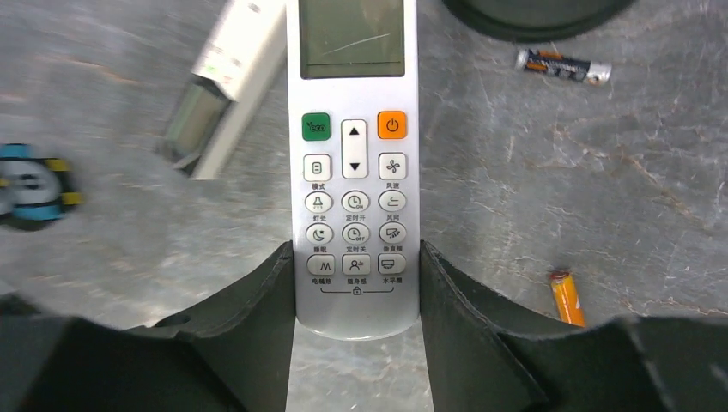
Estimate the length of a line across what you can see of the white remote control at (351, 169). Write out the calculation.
Real size ≈ 4.4 cm
Edges: (291, 170), (418, 168)
Size in pixels = √((418 - 291)² + (170 - 168)²) = 127 px
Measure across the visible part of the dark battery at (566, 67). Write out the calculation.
Real size ≈ 4.2 cm
Edges: (517, 57), (609, 76)
Size in pixels = √((609 - 517)² + (76 - 57)²) = 94 px
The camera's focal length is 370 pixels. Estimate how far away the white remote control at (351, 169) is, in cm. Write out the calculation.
Distance from the camera = focal length × real size / size in pixels = 370 × 4.4 / 127 = 12.8 cm
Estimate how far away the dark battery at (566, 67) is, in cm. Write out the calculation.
Distance from the camera = focal length × real size / size in pixels = 370 × 4.2 / 94 = 16.5 cm
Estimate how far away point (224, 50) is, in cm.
19.5
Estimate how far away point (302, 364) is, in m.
0.226
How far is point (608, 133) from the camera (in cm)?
17.9
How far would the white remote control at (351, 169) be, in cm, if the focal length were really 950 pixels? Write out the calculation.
Distance from the camera = focal length × real size / size in pixels = 950 × 4.4 / 127 = 32.9 cm
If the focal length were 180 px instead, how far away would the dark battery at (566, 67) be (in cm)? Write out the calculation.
Distance from the camera = focal length × real size / size in pixels = 180 × 4.2 / 94 = 8.0 cm
